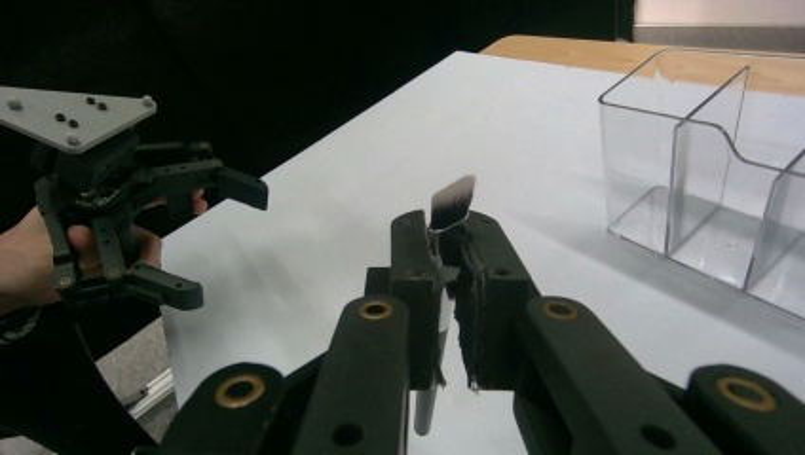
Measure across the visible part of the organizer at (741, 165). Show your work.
True span: about 12.1 cm
Edge pixels: (702, 52), (702, 272)
Span in pixels = 272 - 52 = 220 px
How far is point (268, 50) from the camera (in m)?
1.13
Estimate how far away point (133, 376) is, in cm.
139.5
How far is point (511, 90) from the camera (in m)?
0.47
